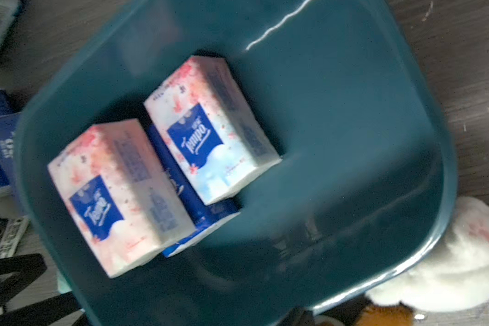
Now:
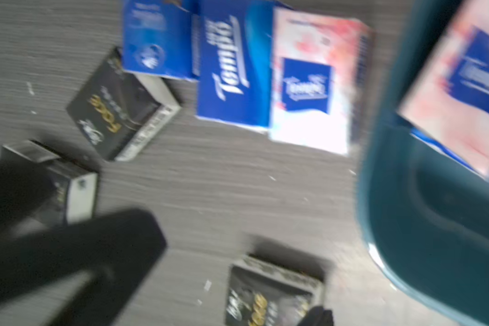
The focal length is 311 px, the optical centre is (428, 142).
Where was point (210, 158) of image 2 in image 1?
hidden
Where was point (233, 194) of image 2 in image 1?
hidden
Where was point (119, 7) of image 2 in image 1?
out of view
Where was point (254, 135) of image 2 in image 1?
hidden
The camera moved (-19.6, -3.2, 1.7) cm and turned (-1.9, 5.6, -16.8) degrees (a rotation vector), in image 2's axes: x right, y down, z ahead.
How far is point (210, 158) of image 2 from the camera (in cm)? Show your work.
In image 1: hidden, so can't triangulate
Depth by eye ≈ 23.5 cm
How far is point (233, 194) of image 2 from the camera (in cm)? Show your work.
In image 1: hidden, so can't triangulate
Depth by eye ≈ 23.6 cm
